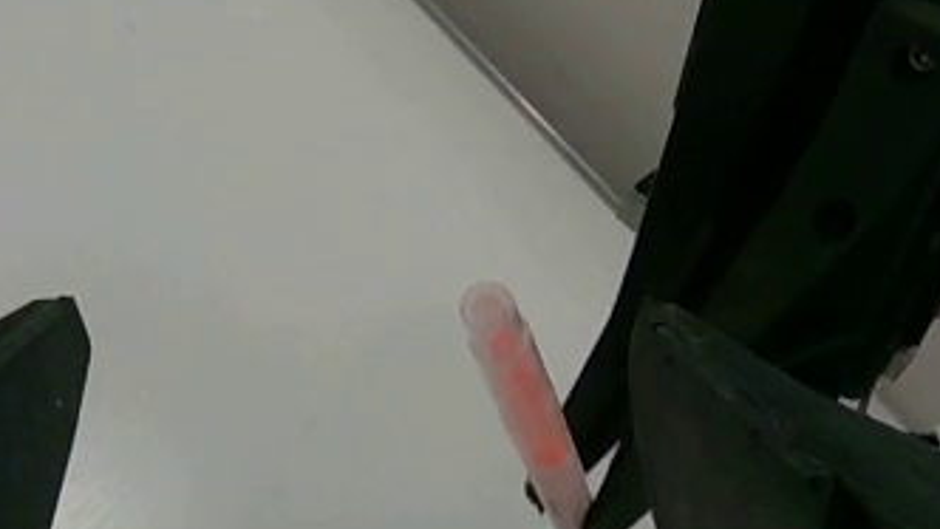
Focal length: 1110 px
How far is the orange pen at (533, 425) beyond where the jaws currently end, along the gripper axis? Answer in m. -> 0.008 metres.
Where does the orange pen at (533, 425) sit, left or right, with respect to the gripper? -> Right.
